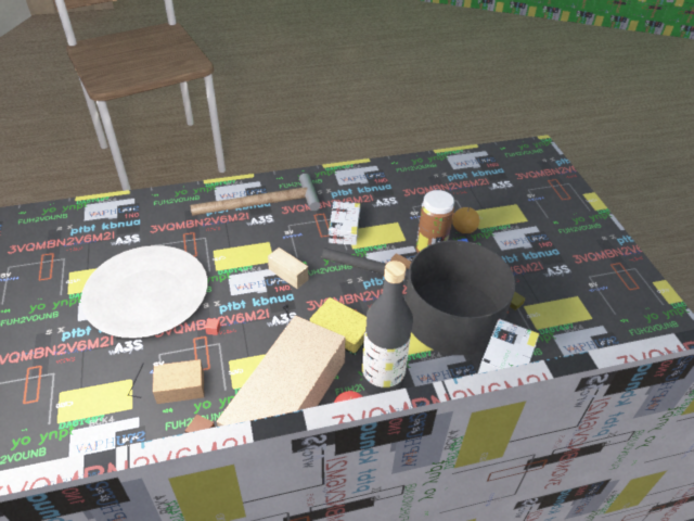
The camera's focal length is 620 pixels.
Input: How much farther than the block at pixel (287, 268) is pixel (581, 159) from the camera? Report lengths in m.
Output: 1.38 m.
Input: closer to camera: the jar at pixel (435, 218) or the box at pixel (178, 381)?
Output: The box.
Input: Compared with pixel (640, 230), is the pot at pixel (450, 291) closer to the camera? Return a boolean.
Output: True
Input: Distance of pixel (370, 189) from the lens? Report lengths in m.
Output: 1.53 m.
